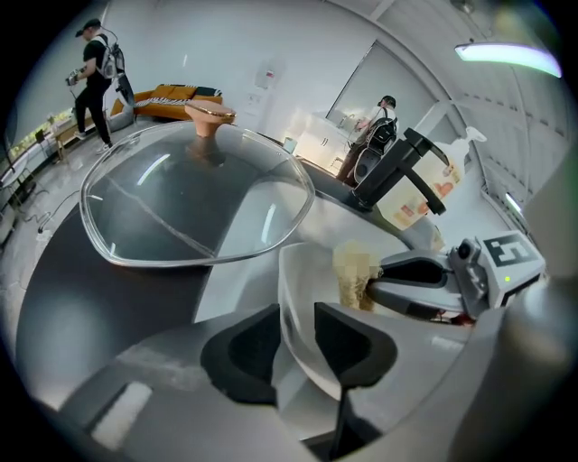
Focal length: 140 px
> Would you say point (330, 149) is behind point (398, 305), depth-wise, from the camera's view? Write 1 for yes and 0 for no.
1
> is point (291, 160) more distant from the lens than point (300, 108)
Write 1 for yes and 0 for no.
0
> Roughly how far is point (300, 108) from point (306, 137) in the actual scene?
0.58 metres.
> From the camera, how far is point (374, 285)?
0.12 metres.
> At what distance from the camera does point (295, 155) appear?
1.92 metres.
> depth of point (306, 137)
1.68 metres.
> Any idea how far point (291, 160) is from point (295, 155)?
2.00 metres.
